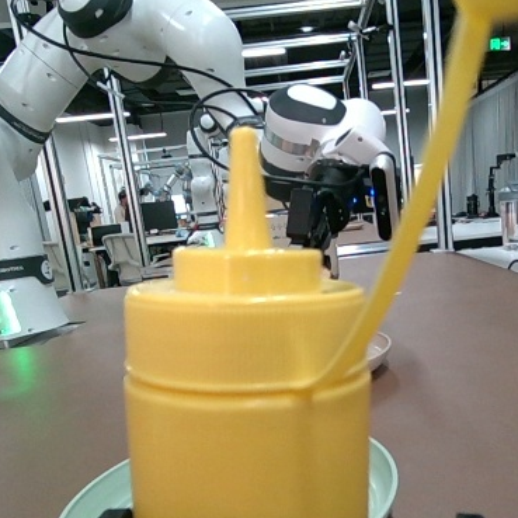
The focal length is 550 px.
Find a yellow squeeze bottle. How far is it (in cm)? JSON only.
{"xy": [250, 451], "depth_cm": 12.0}
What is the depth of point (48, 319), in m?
1.02
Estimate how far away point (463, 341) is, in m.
0.68
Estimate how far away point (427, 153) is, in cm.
9.9
